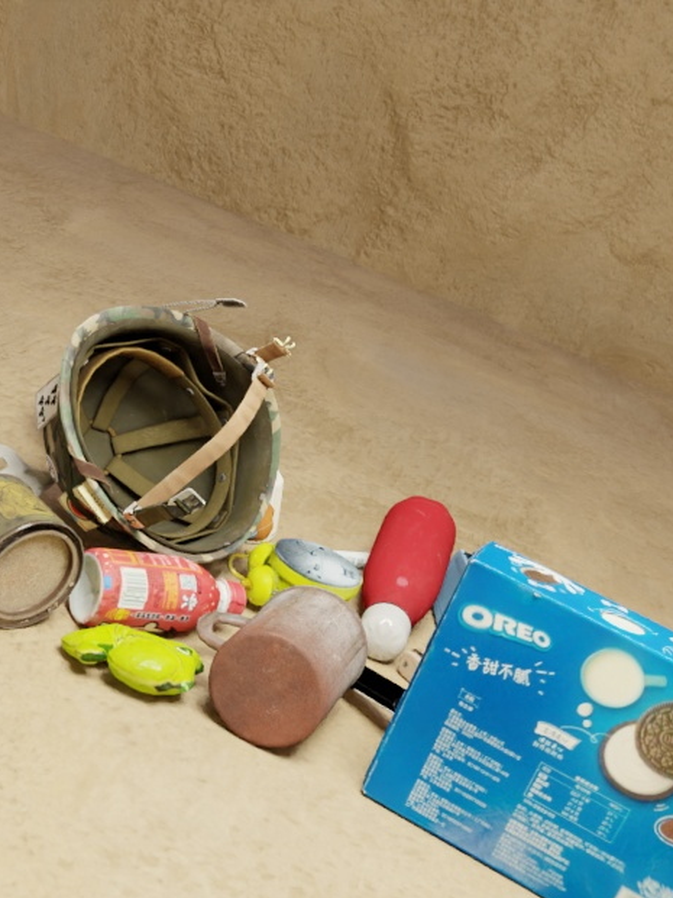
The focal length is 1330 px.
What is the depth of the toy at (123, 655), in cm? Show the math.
Edges: (63, 637), (195, 679)
Real size across the view ≈ 9.9 cm
Size in pixels = √((195 − 63)² + (679 − 637)²) = 139 px
Distance from the camera = focal length × real size ÷ size in pixels = 1330 × 9.9 ÷ 139 = 94.7 cm
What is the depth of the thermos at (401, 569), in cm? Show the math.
Edges: (428, 498), (376, 661)
Real size across the view ≈ 15.6 cm
Size in pixels = √((428 − 376)² + (661 − 498)²) = 171 px
Distance from the camera = focal length × real size ÷ size in pixels = 1330 × 15.6 ÷ 171 = 121.3 cm
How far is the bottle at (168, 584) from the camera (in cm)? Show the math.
Edges: (72, 588), (246, 601)
Real size across the view ≈ 13.5 cm
Size in pixels = √((246 − 72)² + (601 − 588)²) = 174 px
Distance from the camera = focal length × real size ÷ size in pixels = 1330 × 13.5 ÷ 174 = 103.2 cm
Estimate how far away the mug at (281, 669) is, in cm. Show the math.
Edges: (197, 631), (364, 632)
Real size across the view ≈ 12.1 cm
Size in pixels = √((364 − 197)² + (632 − 631)²) = 167 px
Distance from the camera = focal length × real size ÷ size in pixels = 1330 × 12.1 ÷ 167 = 96.4 cm
